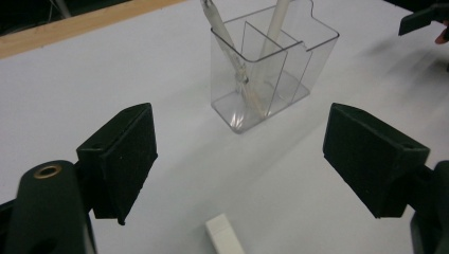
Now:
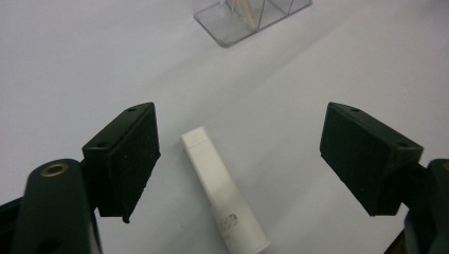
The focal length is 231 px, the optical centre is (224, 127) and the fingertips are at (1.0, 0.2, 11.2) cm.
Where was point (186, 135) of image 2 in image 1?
[210, 223]
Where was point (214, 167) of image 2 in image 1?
out of view
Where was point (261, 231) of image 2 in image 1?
out of view
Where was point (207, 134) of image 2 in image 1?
[228, 221]
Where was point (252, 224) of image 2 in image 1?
out of view
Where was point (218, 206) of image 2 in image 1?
out of view
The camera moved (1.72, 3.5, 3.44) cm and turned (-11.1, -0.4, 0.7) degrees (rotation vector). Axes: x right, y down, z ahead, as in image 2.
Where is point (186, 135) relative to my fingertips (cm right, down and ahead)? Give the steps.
Same point in image 1: (210, 223)
Lens distortion: small
With the camera's turn undone = (210, 223) rotated by (11.1, 0.4, -0.7) degrees = (213, 174)
Shift in y = 174 - 135 = 39 px
Pixels from centre = 174 - 127 = 47 px
Depth = (focal length * move down - pixels from centre * move ahead) / shift = (231 * 3.5 - 47 * 3.44) / 39 = (808.5 - 161.68) / 39 = 646.82 / 39 = 16.6 cm
Right of the camera = (x - centre x) * depth / focal length = (186 - 224) * 16.6 / 231 = -2.7 cm
Down from the camera = (y - centre y) * depth / focal length = (135 - 127) * 16.6 / 231 = 0.6 cm
Offset = (right, down, depth) - fingertips = (-2.7, 0.6, 16.6) - (1.0, 0.2, 11.2) = (-3.7, 0.4, 5.4) cm
Between the fingers? no
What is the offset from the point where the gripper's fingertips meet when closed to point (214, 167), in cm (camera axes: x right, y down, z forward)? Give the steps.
Same point in image 1: out of view, so can't triangulate
Depth ≈ 15.5 cm
Right of the camera = (x - centre x) * depth / focal length = (214 - 224) * 15.5 / 231 = -0.7 cm
Down from the camera = (y - centre y) * depth / focal length = (167 - 127) * 15.5 / 231 = 2.7 cm
Offset = (right, down, depth) - fingertips = (-0.7, 2.7, 15.5) - (1.0, 0.2, 11.2) = (-1.7, 2.5, 4.3) cm
Between the fingers? no
